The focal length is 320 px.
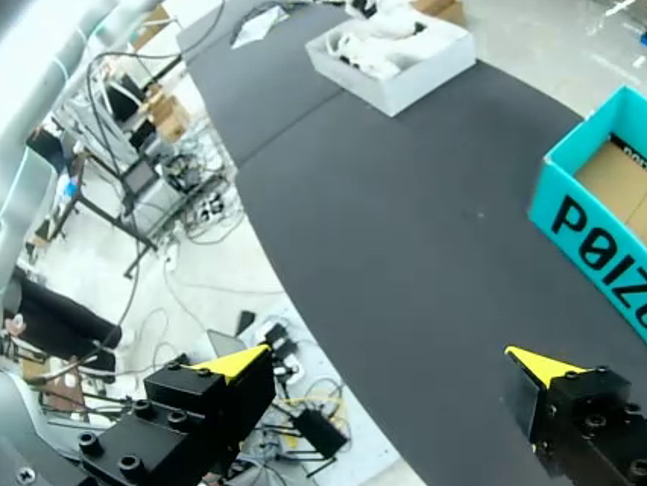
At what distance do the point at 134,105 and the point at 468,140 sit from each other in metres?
4.50

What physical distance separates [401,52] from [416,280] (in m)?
0.56

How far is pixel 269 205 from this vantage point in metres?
0.70

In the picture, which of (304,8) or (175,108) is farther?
(175,108)

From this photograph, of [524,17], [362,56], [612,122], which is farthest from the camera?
[524,17]

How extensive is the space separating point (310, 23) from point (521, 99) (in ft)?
3.17

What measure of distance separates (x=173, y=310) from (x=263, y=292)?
685 mm

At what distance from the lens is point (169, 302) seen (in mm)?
1840

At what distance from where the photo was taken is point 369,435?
994mm

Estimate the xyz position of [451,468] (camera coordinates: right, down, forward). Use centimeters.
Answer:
(16.7, 33.2, 35.6)

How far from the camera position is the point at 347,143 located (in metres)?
0.69

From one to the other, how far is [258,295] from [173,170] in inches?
50.81

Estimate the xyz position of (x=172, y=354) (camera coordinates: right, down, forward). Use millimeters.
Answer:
(-914, 637, 1667)

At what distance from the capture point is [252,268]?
1.67 metres

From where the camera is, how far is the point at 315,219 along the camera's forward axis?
0.64m

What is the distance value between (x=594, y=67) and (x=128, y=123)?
202.18 inches

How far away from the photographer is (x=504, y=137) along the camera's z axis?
54.1 cm

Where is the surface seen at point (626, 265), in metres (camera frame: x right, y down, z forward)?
(0.381, 0.031, 0.274)

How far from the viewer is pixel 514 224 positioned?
467mm

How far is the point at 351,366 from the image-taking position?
0.49 metres

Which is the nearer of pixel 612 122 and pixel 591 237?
pixel 591 237

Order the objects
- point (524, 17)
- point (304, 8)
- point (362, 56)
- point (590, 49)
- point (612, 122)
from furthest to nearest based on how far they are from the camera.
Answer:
1. point (524, 17)
2. point (590, 49)
3. point (304, 8)
4. point (362, 56)
5. point (612, 122)

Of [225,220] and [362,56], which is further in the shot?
[225,220]
